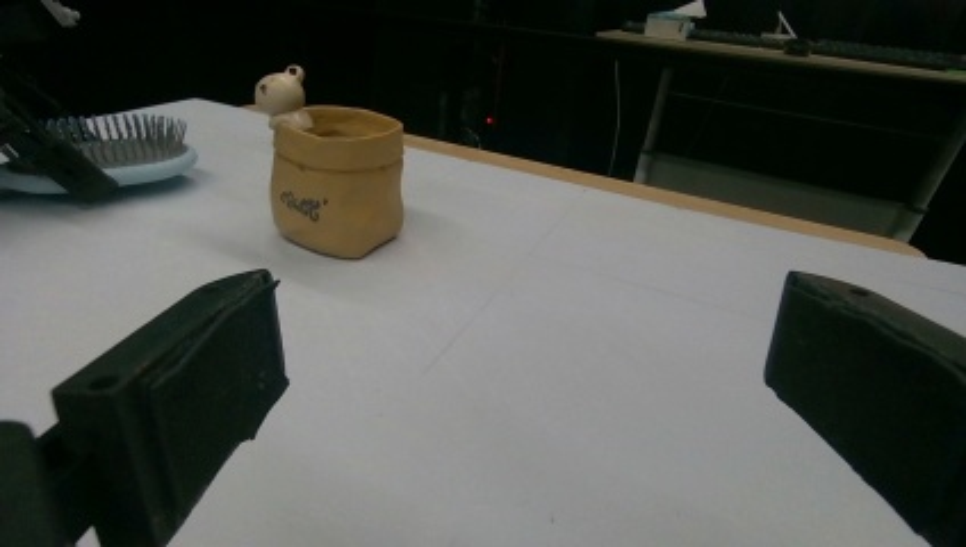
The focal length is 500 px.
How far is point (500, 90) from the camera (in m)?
2.052
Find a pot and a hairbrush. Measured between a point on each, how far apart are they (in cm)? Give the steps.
Pot: at (340, 185), depth ≈ 28.5 cm
Hairbrush: at (121, 142), depth ≈ 36.9 cm
Offset in the image plane ≈ 19.5 cm
Depth offset = 36.9 − 28.5 = 8.4 cm
Distance = √(offset in the image plane² + depth offset²) = √(19.5² + 8.4²) = 21.2 cm
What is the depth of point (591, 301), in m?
0.293
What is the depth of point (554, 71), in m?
1.674
